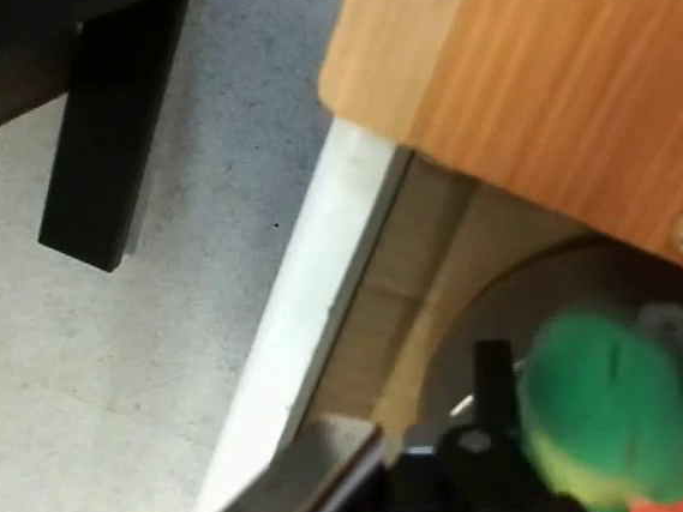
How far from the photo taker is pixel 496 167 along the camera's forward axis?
0.445ft

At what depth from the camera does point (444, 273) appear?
0.242 meters

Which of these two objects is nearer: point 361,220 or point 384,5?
point 384,5

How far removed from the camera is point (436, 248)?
0.239 m

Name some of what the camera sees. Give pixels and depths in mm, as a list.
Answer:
- metal bowl (492, 317): 228 mm

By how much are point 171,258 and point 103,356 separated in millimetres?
156

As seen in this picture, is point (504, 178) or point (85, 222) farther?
point (85, 222)

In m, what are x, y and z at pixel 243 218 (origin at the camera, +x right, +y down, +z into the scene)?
(-0.093, -0.036, 0.888)

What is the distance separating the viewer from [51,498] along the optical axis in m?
1.118

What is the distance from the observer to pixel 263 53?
0.816m

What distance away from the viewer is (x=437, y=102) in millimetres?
134

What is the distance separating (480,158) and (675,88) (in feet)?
0.101

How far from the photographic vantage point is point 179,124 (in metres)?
0.865

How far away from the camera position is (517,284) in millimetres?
230

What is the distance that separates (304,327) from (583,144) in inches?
2.83

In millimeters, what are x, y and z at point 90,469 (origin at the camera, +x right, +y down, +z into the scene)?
(-288, 251, 1081)

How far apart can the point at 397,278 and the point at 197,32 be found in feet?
2.062

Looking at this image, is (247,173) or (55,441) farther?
(55,441)
